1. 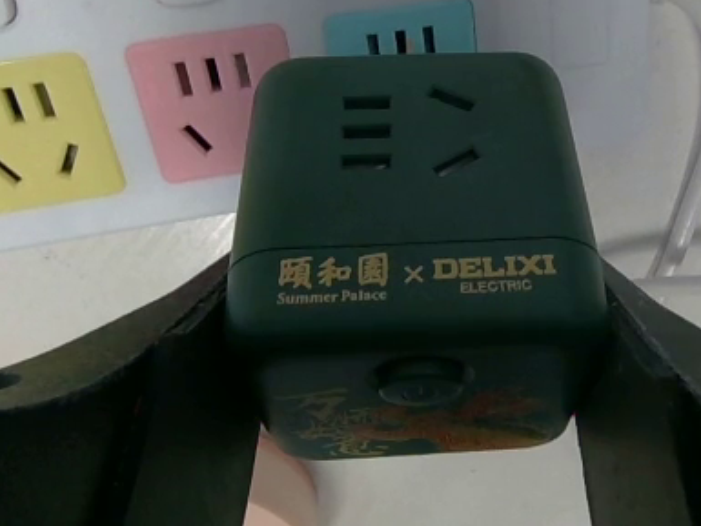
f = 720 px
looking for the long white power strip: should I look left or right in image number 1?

left

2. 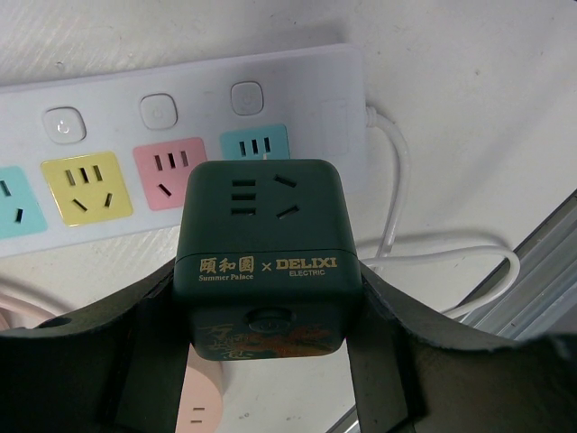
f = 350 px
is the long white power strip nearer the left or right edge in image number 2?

left

